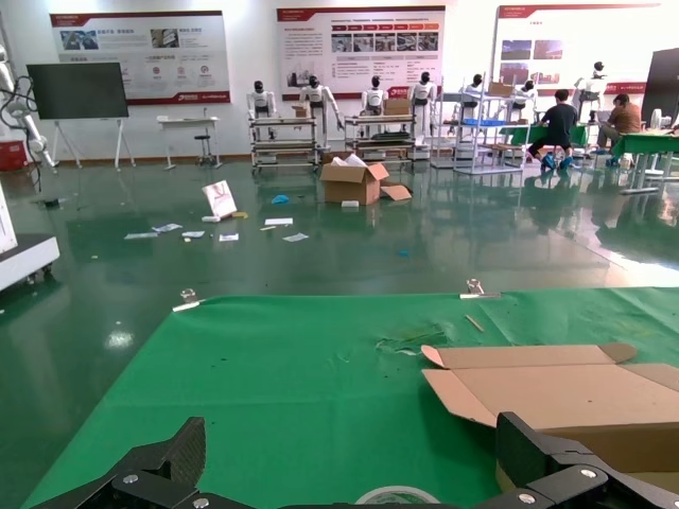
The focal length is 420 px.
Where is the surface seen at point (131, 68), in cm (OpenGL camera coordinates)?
(-271.7, 243.4, -544.9)

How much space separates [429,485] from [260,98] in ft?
18.504

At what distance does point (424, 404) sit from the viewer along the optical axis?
1.659 ft

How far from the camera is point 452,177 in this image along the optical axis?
17.290 ft

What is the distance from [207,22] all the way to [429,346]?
596.1 centimetres

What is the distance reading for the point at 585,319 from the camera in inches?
28.41

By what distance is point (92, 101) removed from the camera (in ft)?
18.139

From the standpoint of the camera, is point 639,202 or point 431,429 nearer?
point 431,429

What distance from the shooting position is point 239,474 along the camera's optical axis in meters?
0.416

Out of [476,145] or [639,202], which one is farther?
[476,145]

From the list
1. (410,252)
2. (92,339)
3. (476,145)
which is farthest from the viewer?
(476,145)

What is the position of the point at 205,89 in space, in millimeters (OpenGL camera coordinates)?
(-1782, 2211, -5619)

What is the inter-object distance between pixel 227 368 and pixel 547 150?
18.703 ft

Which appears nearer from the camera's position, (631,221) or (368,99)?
(631,221)

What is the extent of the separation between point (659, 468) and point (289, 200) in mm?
4153

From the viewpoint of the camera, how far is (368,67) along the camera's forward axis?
18.839 ft

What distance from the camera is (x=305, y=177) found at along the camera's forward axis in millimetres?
5374

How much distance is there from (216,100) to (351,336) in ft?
19.037

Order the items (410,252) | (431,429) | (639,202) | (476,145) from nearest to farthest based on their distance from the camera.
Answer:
(431,429) → (410,252) → (639,202) → (476,145)

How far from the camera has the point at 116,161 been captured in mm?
6011

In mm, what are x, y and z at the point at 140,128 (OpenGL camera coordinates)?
(-2765, 1745, -5833)

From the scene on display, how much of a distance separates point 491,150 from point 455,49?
1.511 m

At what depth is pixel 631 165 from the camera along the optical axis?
492.0 centimetres
